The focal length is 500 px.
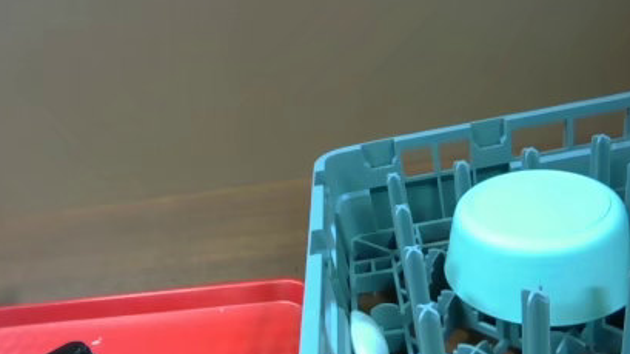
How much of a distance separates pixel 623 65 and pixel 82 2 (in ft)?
2.063

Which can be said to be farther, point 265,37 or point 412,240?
point 265,37

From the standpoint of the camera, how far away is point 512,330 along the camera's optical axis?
0.302 m

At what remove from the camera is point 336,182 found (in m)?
0.424

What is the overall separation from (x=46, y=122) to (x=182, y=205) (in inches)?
8.64

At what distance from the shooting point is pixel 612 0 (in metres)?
0.517

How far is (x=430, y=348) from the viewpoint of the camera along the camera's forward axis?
239 mm

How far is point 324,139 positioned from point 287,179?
74 mm

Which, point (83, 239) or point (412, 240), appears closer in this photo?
point (412, 240)

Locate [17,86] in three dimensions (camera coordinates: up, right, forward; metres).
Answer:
(0.118, -0.389, 0.668)

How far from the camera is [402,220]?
37.2cm

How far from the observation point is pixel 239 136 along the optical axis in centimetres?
65.1

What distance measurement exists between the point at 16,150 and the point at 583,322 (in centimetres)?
72.8

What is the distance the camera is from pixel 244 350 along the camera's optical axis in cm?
38.0

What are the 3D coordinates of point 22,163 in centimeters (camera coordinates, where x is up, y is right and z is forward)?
(1.8, -41.4, 72.0)

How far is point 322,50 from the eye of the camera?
1.924 feet

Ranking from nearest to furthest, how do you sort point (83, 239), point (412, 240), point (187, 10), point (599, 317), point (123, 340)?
point (599, 317) → point (412, 240) → point (123, 340) → point (187, 10) → point (83, 239)
